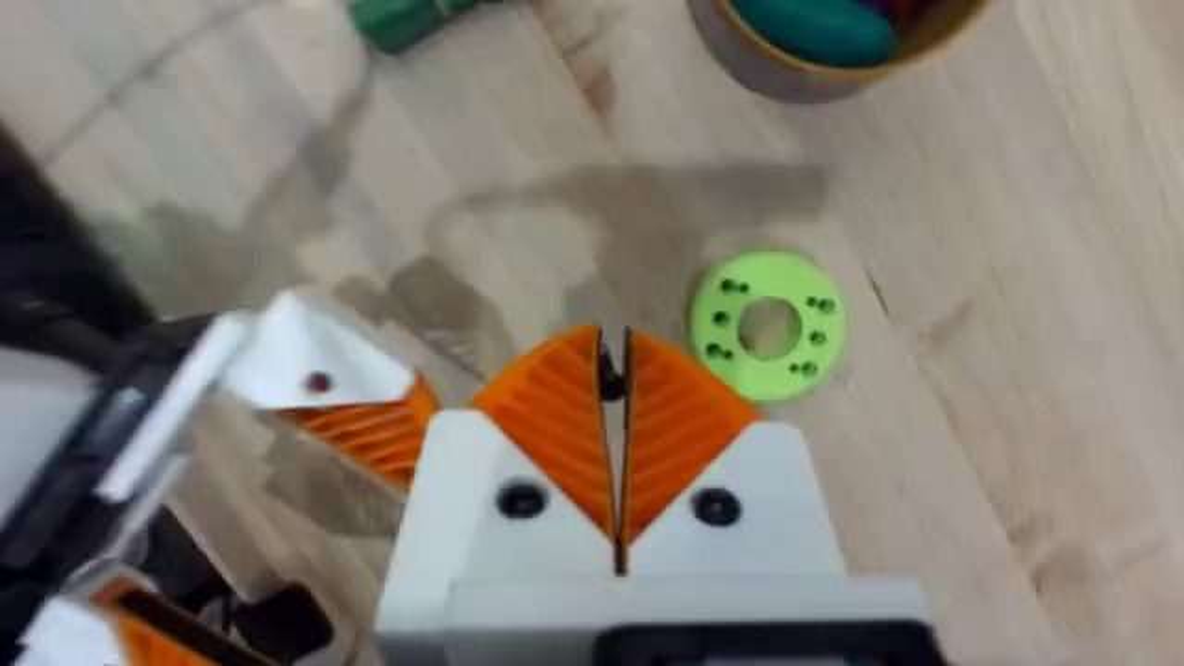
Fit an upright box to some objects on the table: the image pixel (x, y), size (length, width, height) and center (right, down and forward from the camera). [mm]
- green object: [731, 287], [91, 82, 20], [103, -6, 399] mm

